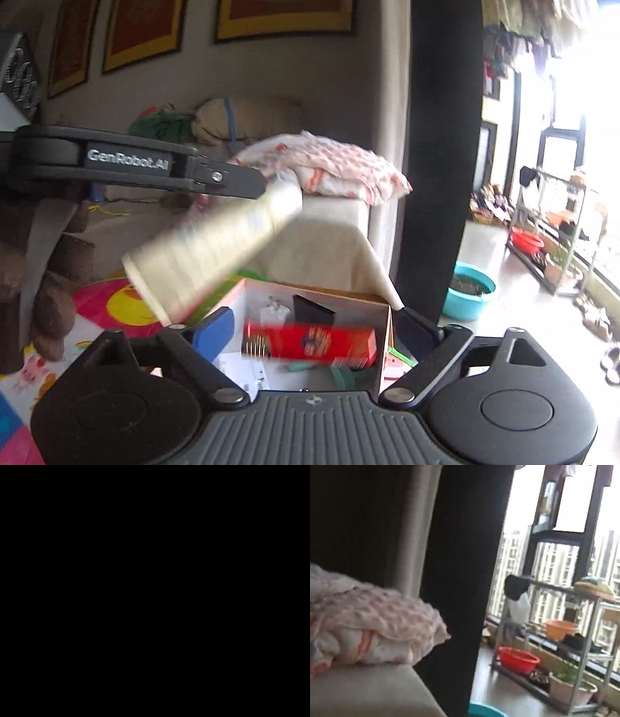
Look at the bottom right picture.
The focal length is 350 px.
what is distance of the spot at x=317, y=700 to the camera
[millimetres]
356 mm
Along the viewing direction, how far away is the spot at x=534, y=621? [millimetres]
2725 mm
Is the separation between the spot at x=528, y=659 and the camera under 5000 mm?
yes
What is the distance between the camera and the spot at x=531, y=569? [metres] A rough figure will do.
3.20 m
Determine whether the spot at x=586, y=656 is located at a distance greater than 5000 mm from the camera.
no
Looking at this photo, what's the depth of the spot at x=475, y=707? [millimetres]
1580 mm
